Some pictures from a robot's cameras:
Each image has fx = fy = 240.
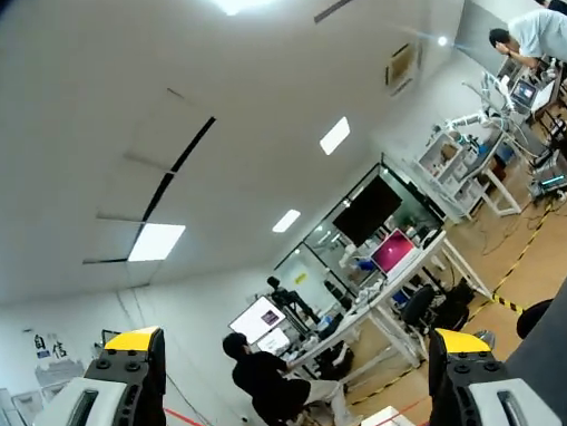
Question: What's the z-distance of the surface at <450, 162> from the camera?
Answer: I'd estimate 3.42 m.

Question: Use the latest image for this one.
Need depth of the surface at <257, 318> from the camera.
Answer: About 2.38 m.

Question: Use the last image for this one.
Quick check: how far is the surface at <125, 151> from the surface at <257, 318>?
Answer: Roughly 2.08 m.

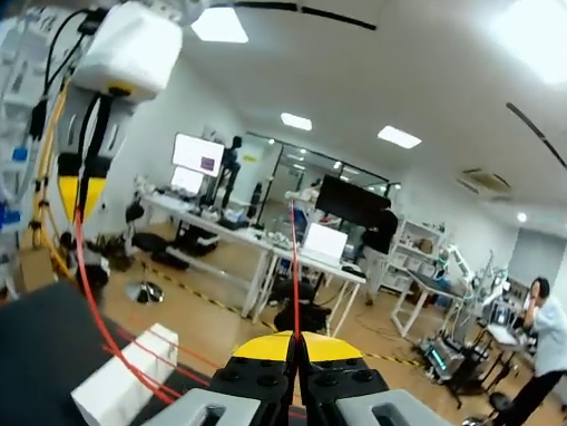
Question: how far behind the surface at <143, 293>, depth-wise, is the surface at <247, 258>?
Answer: It's 2.00 m farther away.

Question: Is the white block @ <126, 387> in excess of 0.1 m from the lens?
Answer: Yes

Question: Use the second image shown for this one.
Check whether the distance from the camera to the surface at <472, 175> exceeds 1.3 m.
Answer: Yes

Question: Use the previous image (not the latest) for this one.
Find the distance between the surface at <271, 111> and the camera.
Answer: Depth: 2.27 m.

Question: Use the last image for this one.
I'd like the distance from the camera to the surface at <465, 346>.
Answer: Estimated at 1.73 m.

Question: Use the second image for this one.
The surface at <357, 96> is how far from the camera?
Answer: Looks like 2.62 m.

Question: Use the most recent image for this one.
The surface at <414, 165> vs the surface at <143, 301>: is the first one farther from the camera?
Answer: Yes

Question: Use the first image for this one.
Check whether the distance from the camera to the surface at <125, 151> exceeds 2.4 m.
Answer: No

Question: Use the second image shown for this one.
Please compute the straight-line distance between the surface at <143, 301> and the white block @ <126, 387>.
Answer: It comes to 1.75 m.

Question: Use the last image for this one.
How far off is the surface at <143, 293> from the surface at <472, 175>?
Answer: I'd say 4.79 m.

